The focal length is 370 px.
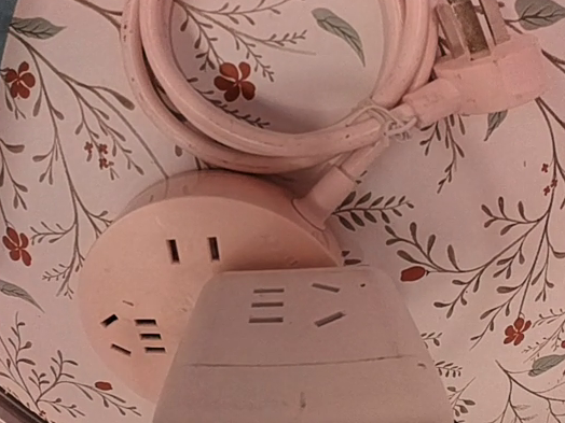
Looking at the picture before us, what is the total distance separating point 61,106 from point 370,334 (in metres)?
0.130

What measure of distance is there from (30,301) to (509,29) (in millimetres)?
241

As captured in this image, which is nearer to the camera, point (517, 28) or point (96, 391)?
point (517, 28)

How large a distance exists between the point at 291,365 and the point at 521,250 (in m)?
0.132

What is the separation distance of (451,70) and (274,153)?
61 millimetres

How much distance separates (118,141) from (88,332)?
0.232 feet

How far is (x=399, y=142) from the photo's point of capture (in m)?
0.125

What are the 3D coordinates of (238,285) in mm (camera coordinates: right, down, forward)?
(-12, 19, 95)

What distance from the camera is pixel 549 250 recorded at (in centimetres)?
14.2

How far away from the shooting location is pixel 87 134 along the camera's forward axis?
0.402 feet

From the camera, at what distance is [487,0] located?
0.337 feet

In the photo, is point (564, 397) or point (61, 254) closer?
point (61, 254)

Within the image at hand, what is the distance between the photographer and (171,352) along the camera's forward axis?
0.391 feet

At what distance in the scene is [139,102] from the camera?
0.117m

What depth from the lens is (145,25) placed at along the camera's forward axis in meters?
0.104

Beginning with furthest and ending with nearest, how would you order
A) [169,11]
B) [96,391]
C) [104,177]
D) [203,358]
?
[96,391] → [104,177] → [169,11] → [203,358]

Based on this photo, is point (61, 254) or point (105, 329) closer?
point (105, 329)

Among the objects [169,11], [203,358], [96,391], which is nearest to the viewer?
[203,358]

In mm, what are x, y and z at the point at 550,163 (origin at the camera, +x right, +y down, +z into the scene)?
(114, -22, 127)

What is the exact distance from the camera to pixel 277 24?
0.364 feet

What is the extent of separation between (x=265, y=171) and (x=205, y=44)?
0.048 metres

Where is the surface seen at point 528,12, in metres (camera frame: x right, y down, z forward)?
(0.094, -0.079, 0.106)

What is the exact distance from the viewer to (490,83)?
0.304ft
